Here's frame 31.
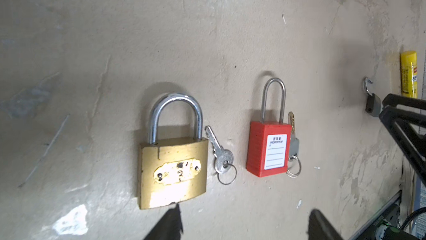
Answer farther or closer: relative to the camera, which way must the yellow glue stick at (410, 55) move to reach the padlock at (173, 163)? closer
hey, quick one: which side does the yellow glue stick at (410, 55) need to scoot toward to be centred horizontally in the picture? left
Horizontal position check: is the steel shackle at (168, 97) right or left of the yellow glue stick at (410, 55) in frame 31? left
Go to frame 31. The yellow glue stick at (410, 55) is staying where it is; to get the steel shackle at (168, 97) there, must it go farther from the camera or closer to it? farther
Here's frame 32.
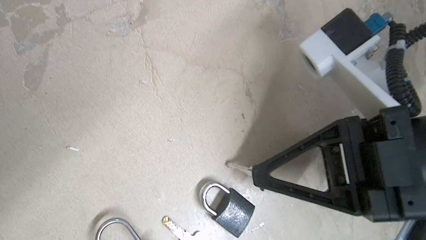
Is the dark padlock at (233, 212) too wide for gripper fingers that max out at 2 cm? yes
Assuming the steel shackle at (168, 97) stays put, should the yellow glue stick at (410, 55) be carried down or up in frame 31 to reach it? down
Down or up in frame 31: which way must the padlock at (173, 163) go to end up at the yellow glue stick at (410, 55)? up
